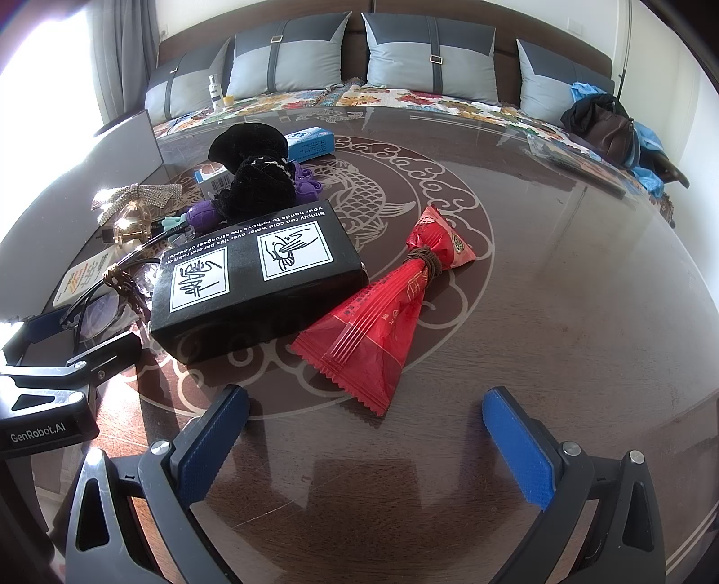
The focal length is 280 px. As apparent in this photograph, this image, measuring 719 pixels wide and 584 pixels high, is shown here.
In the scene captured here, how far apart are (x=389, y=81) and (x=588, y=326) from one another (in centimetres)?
115.3

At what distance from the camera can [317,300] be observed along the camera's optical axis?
118 millimetres

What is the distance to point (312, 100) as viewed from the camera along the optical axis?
0.709 m

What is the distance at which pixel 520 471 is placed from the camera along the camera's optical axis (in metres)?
0.069

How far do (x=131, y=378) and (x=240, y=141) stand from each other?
0.167 meters

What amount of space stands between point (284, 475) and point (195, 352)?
0.071 metres

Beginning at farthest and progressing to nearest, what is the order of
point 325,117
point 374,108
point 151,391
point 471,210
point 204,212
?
point 374,108 → point 325,117 → point 471,210 → point 204,212 → point 151,391

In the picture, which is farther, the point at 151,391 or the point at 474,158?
the point at 474,158

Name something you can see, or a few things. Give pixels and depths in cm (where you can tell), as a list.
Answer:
- dark bag (606, 126)
- black box (251, 274): 11.1 cm
- red packet (386, 305): 10.8 cm

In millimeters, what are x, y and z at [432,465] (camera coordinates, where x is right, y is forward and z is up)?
(28, 97, -64)

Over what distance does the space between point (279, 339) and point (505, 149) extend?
14.64 inches

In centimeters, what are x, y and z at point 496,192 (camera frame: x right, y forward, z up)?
(12.2, 21.9, 10.6)

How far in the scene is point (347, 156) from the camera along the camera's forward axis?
0.255 m

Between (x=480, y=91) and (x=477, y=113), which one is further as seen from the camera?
(x=480, y=91)

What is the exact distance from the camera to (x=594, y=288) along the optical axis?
0.153m

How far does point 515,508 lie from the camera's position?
0.266 ft

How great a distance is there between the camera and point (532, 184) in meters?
0.239

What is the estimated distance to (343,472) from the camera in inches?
3.77
